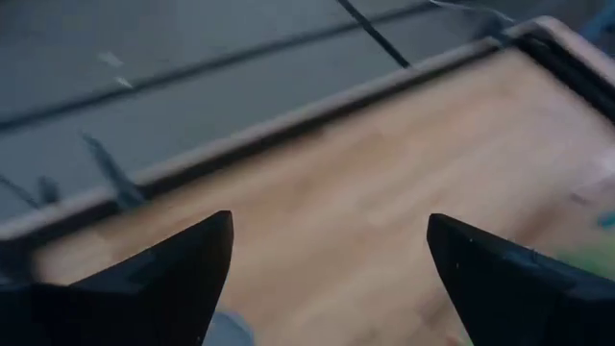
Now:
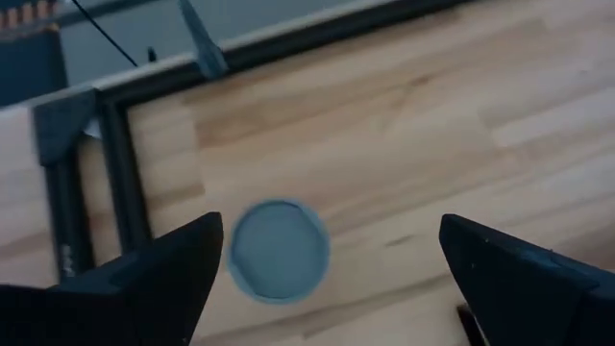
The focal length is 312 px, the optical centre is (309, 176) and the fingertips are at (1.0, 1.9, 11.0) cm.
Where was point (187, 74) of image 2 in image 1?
[102, 209]
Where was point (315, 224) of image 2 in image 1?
[241, 325]
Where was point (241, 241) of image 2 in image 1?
out of view
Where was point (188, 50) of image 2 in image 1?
[99, 185]
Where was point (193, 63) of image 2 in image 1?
[107, 199]
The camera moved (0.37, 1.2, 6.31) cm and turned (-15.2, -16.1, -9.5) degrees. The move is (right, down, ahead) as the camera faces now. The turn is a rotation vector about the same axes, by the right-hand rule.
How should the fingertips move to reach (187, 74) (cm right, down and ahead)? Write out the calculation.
In image 1: (102, 209)
Lens distortion: small
With the camera's turn undone = (102, 209) rotated by (15.2, 16.1, 9.5) degrees = (212, 102)
Shift in y = 102 − 74 = 28 px
Pixels from centre = 102 − 176 = -74 px
Depth = (focal length × move down − pixels from centre × move ahead) ÷ shift = (312 × 1.2 − (-74) × 6.31) ÷ 28 = (374.4 − (-466.94)) ÷ 28 = 841.34 ÷ 28 = 30.0 cm
Right of the camera = (x − centre x) × depth ÷ focal length = (187 − 309) × 30.0 ÷ 312 = -11.7 cm
Down from the camera = (y − centre y) × depth ÷ focal length = (74 − 176) × 30.0 ÷ 312 = -9.8 cm
Offset = (right, down, depth) − fingertips = (-11.7, -9.8, 30.0) − (1.0, 1.9, 11.0) = (-12.7, -11.7, 19.0) cm
Between the fingers? no
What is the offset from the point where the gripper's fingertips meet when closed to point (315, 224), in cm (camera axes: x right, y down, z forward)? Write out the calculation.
In image 1: (241, 325)
Lens distortion: small
With the camera's turn undone = (241, 325) rotated by (15.2, 16.1, 9.5) degrees = (317, 225)
Shift in x = 317 − 315 = 2 px, too small to triangulate
Estimated depth ≈ 19.0 cm
Right of the camera = (x − centre x) × depth ÷ focal length = (315 − 309) × 19.0 ÷ 312 = 0.4 cm
Down from the camera = (y − centre y) × depth ÷ focal length = (224 − 176) × 19.0 ÷ 312 = 2.9 cm
Offset = (right, down, depth) − fingertips = (0.4, 2.9, 19.0) − (1.0, 1.9, 11.0) = (-0.6, 1.0, 8.0) cm
Between the fingers? no
